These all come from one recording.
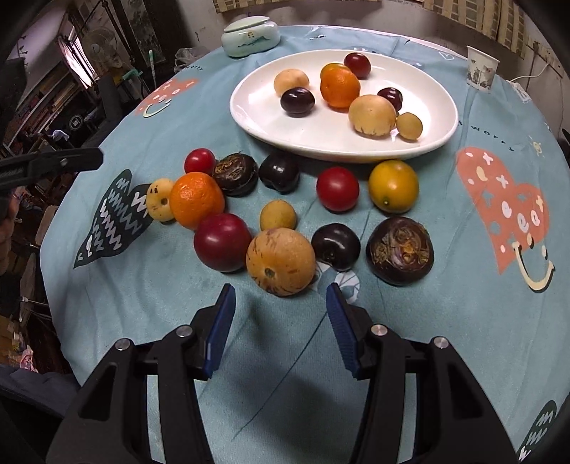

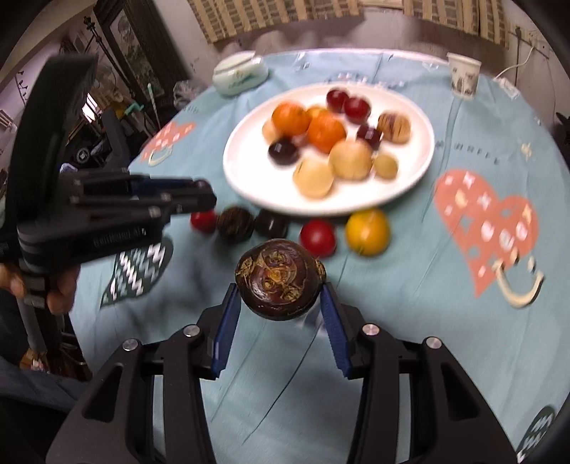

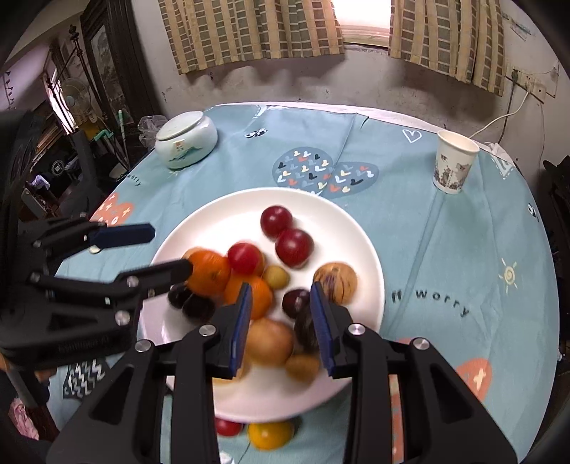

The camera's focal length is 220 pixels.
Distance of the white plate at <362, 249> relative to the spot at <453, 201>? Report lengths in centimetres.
19

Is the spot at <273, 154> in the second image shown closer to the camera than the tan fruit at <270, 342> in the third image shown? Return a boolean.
false

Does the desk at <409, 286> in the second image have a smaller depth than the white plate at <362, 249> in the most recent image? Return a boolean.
true

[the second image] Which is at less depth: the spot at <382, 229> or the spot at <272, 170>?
spot at <382, 229>

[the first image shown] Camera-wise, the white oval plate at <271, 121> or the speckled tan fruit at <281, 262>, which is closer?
speckled tan fruit

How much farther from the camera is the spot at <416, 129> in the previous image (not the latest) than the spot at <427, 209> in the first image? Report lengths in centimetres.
6

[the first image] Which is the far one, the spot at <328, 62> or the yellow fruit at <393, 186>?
spot at <328, 62>

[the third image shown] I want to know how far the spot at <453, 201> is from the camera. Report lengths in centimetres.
25

